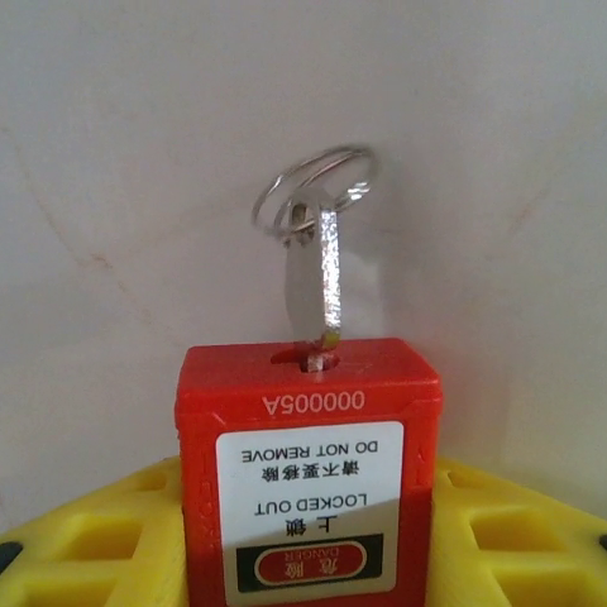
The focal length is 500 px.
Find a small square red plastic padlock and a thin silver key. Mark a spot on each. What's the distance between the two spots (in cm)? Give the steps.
Small square red plastic padlock: pixel (307, 467), depth: about 7.0 cm
Thin silver key: pixel (314, 253), depth: about 7.7 cm
Offset in the image plane: about 3.1 cm
Depth offset = 7.7 - 7.0 = 0.7 cm
Distance = sqrt(offset in the image plane^2 + depth offset^2) = sqrt(3.1^2 + 0.7^2) = 3.2 cm
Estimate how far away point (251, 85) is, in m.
0.093
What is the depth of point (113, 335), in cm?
12.9
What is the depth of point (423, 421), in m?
0.071
